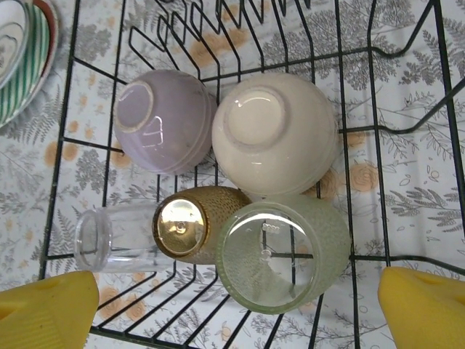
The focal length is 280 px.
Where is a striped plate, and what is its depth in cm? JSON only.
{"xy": [18, 87], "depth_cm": 47.8}
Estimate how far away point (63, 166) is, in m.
0.43
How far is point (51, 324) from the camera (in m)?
0.07
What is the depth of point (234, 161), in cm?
22.8
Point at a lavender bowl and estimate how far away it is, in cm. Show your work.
Pixel: (163, 110)
Opposite edges: (155, 172), (170, 70)
Size in pixels = sqrt((170 - 155)^2 + (172 - 70)^2) = 103 px
Real size ≈ 10.2 cm
Depth = focal length * real size / size in pixels = 280 * 10.2 / 103 = 27.7 cm
